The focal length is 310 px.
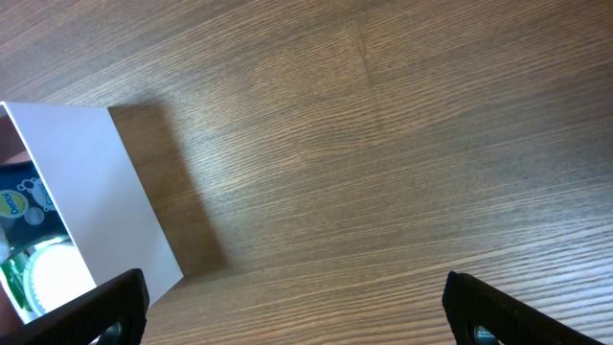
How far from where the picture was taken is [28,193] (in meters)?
0.256

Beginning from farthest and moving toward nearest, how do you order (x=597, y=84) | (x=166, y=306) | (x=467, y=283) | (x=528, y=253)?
(x=166, y=306) > (x=528, y=253) > (x=597, y=84) > (x=467, y=283)

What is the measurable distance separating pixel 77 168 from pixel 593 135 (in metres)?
0.410

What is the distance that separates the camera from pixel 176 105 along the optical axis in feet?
0.966

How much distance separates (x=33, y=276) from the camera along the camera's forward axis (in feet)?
0.828

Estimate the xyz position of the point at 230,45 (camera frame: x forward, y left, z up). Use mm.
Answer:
(277, 66, 113)

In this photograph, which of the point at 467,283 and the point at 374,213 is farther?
the point at 374,213

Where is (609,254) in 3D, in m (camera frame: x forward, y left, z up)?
(0.250, -0.247, -0.067)

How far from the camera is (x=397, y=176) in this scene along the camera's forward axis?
0.269 m

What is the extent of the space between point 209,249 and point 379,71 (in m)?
0.233

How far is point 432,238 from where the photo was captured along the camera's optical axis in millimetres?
272

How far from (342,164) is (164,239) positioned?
0.196 metres

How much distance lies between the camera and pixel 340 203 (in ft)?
0.924

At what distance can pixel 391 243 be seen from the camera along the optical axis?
0.280m

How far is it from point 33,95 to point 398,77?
366mm

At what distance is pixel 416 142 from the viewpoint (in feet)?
0.860

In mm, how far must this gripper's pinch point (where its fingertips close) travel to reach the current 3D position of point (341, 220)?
193

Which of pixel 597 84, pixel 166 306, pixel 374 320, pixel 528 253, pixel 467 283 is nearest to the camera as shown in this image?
pixel 467 283

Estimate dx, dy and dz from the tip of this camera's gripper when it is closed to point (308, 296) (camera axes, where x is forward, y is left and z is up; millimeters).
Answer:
(207, -5, -87)

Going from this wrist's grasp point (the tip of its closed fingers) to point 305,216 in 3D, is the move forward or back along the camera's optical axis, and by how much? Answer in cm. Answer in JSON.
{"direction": "forward", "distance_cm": 19.4}

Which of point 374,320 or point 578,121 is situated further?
point 374,320

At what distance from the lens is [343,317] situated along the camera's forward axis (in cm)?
29.9

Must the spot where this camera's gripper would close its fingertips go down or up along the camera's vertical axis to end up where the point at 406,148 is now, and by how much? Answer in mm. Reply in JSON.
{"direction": "up", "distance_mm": 55}

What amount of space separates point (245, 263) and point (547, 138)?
28.4 cm

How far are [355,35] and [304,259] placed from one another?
204 millimetres

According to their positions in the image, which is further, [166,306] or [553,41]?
[166,306]

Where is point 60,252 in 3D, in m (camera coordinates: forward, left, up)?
(0.243, 0.192, -0.064)
